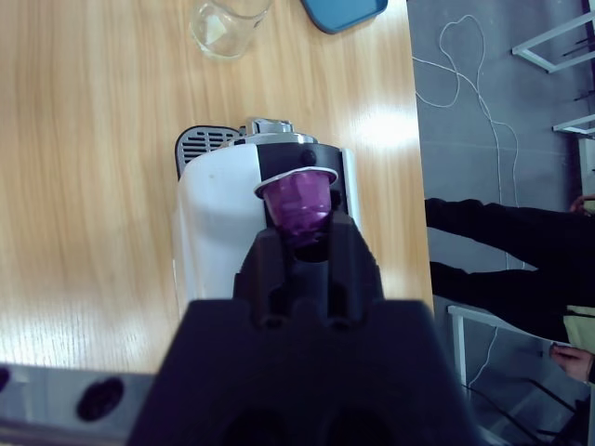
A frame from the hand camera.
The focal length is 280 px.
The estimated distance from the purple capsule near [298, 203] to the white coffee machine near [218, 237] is 5 cm.
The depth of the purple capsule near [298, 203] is 11 cm.
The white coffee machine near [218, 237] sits 13 cm from the camera.
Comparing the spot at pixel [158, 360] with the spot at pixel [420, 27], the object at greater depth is the spot at pixel [420, 27].
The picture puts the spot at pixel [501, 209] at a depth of 101 cm.
